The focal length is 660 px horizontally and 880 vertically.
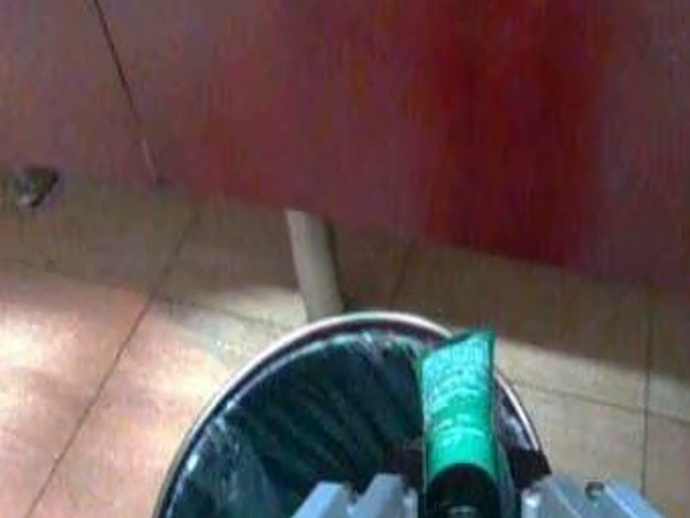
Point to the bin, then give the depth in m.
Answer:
(281, 466), 0.478 m

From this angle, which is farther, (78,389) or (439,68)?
(78,389)

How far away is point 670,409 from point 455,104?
374 mm

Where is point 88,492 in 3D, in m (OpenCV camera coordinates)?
(-0.279, 0.192, 0.761)

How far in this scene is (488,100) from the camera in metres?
0.48

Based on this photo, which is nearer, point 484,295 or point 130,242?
point 484,295

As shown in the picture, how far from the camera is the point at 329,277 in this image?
0.74 m

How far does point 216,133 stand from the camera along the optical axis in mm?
608

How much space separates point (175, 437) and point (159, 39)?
0.36 m

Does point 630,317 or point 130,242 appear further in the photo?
point 130,242

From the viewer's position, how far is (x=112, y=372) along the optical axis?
0.84 metres

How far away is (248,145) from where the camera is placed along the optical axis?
1.972 ft

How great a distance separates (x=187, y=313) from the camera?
2.863 feet

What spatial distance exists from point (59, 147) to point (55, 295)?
10.91 inches

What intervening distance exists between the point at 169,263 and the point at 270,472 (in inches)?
19.67

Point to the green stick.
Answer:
[459, 409]

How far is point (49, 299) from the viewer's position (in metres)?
0.93

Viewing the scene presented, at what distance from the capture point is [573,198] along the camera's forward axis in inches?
19.56

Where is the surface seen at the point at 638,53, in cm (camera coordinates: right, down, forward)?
(19.3, -10.1, 41.3)
